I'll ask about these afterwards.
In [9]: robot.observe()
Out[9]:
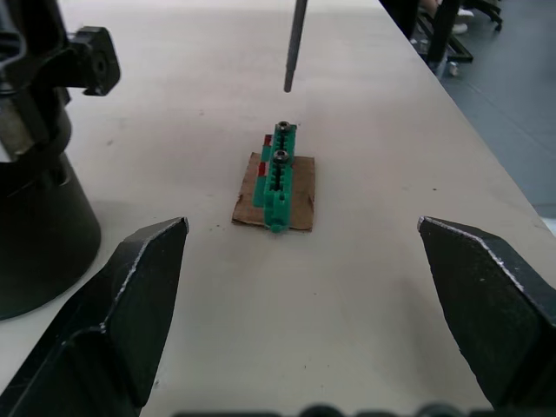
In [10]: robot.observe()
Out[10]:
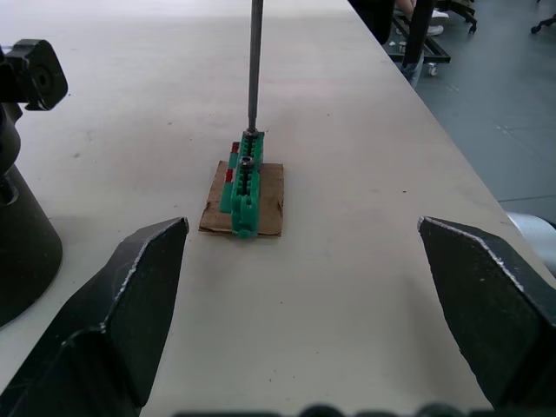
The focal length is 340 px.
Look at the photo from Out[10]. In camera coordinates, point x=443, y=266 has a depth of 0.089 m.
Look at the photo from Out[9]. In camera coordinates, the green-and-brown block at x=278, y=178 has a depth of 0.125 m.
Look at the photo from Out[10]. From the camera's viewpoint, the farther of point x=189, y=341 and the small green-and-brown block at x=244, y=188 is the small green-and-brown block at x=244, y=188.
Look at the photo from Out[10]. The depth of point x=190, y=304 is 0.102 m.
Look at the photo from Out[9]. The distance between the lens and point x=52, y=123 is 0.072 m.
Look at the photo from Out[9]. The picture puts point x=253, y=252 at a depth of 0.115 m.
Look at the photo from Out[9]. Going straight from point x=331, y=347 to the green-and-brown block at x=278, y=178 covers 0.060 m.
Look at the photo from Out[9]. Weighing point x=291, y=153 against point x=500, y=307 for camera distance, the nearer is point x=500, y=307.
